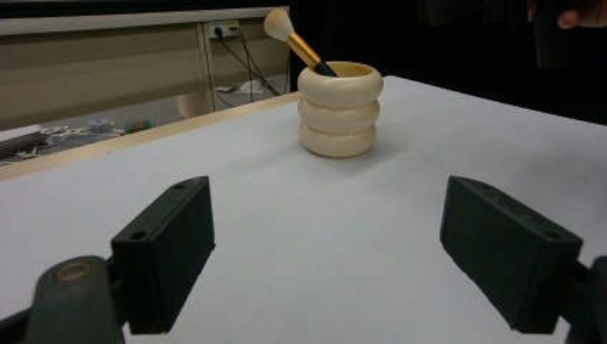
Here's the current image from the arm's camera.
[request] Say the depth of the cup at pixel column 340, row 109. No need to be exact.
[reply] 14 inches
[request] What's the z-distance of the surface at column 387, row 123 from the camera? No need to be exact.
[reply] 20 inches
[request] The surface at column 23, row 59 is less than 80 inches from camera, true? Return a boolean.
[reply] True
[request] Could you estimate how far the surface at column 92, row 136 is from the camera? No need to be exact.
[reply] 81 inches
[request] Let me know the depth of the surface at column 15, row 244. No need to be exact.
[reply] 10 inches
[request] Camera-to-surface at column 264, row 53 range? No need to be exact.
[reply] 79 inches
